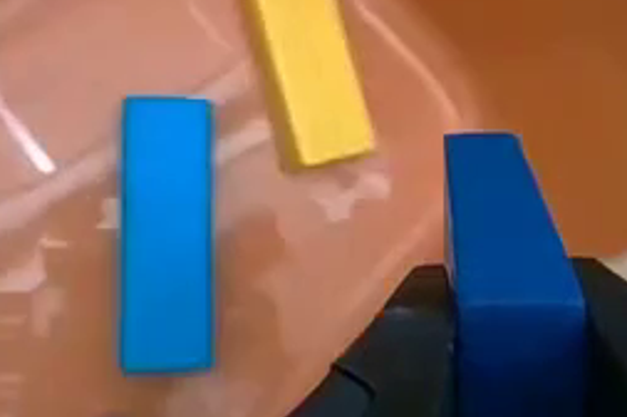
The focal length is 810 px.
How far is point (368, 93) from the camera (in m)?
0.259
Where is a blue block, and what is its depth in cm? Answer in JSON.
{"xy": [509, 306], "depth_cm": 8.5}
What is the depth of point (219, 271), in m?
0.237
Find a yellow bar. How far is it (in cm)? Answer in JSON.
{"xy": [301, 48], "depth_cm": 23.9}
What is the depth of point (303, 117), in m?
0.237
